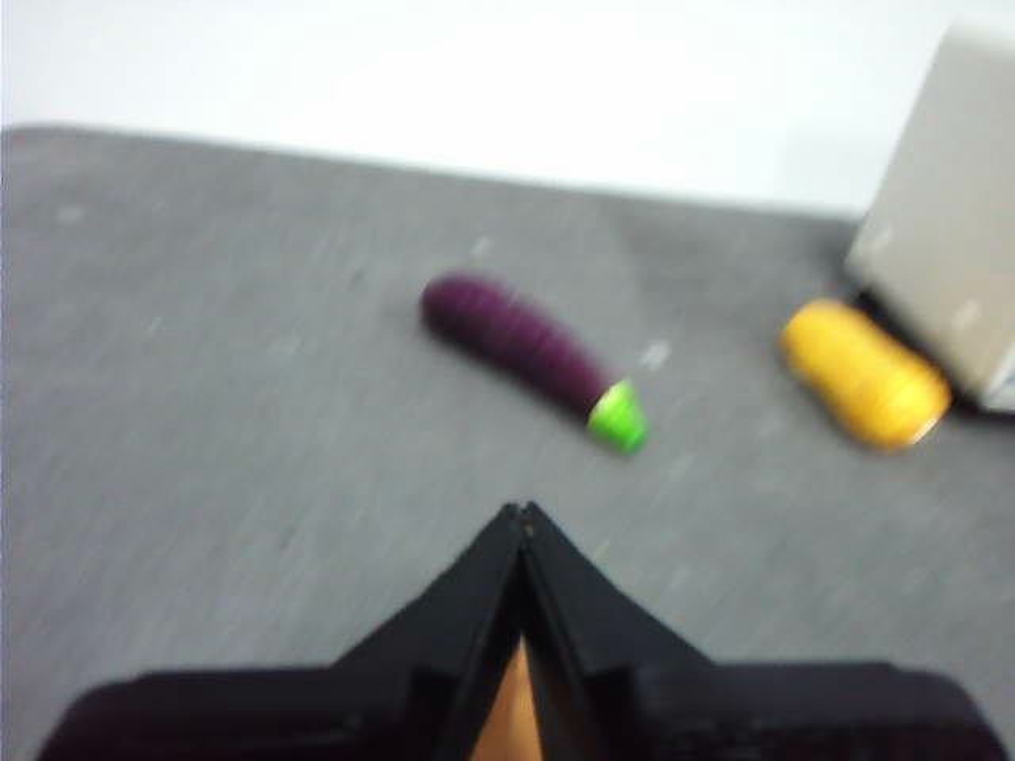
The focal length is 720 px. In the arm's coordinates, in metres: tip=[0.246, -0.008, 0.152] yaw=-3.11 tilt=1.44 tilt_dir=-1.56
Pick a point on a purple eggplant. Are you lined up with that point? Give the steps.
Purple eggplant: pixel (533, 357)
Where the gripper would land, going straight down: below the image
Gap right in the image ≈ 0.023 m
Gap up in the image ≈ 0.264 m
Image right, in the arm's axes = (cos(yaw), sin(yaw)) = (cos(-3.11), sin(-3.11)) = (-1.000, -0.032)
Image up, in the arm's axes = (-sin(yaw), cos(yaw)) = (0.032, -1.000)
Move = gap right * image right + gap up * image up = 0.023 * (-1.000, -0.032) + 0.264 * (0.032, -1.000) = (-0.015, -0.265) m
Target = tip + move = (0.246, -0.008) + (-0.015, -0.265) = (0.231, -0.273) m
Length of the move = sqrt((-0.015)^2 + (-0.265)^2) = 0.265 m
Lined up (within 0.02 m)? 0.265 >= 0.02, so no
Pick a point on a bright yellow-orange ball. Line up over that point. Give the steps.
Bright yellow-orange ball: pixel (863, 376)
Where the gripper would land, going straight down: below the image
Gap right in the image ≈ 0.216 m
Gap up in the image ≈ 0.278 m
Image right, in the arm's axes = (cos(yaw), sin(yaw)) = (cos(-3.11), sin(-3.11)) = (-1.000, -0.032)
Image up, in the arm's axes = (-sin(yaw), cos(yaw)) = (0.032, -1.000)
Move = gap right * image right + gap up * image up = 0.216 * (-1.000, -0.032) + 0.278 * (0.032, -1.000) = (-0.207, -0.285) m
Target = tip + move = (0.246, -0.008) + (-0.207, -0.285) = (0.039, -0.293) m
Length of the move = sqrt((-0.207)^2 + (-0.285)^2) = 0.352 m
Lined up already (within 0.02 m)? 0.352 >= 0.02, so no
